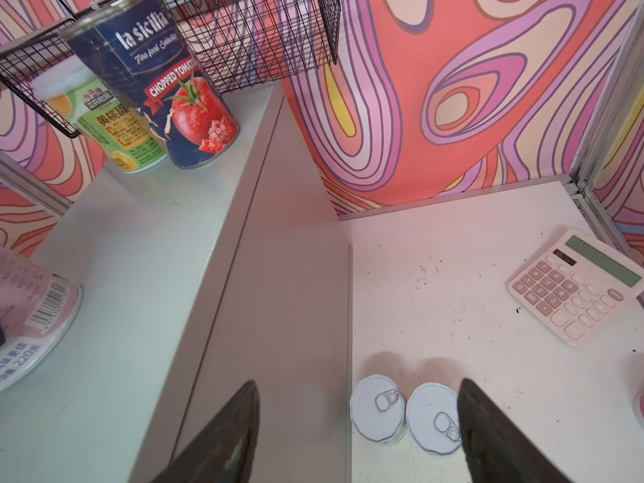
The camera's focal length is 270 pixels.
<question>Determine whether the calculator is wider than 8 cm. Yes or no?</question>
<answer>Yes.</answer>
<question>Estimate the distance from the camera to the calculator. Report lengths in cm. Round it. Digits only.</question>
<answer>42</answer>
